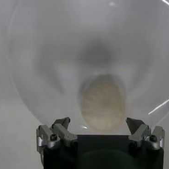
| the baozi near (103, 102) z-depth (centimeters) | 28 |
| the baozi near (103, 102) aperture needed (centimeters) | 9 |
